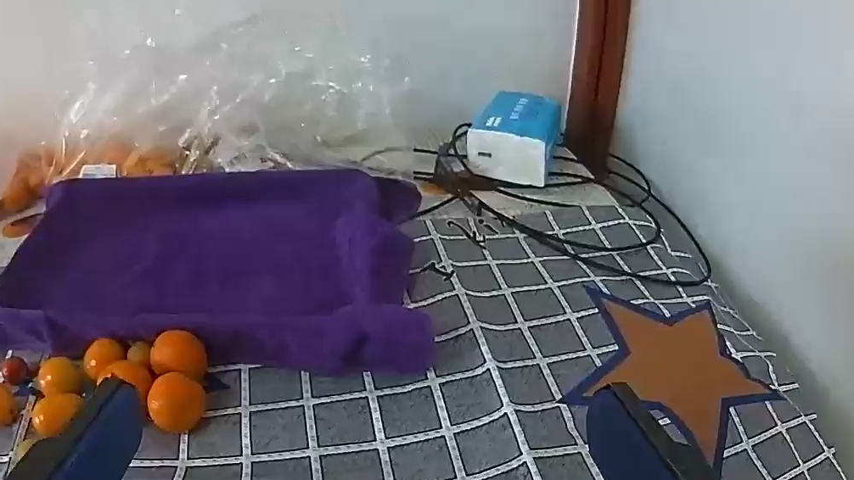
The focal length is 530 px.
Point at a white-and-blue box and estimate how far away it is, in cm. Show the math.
Pixel: (513, 141)
Edges: (470, 125), (555, 147)
Apparent size = √((555 − 470)² + (147 − 125)²) = 88 px
True size ≈ 9.5 cm
Depth = focal length × true size ÷ apparent size = 530 × 9.5 ÷ 88 = 57.2 cm
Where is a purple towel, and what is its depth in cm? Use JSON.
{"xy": [286, 266], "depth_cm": 44.9}
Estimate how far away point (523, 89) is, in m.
0.685
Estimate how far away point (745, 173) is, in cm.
42.6
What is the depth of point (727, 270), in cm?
46.8
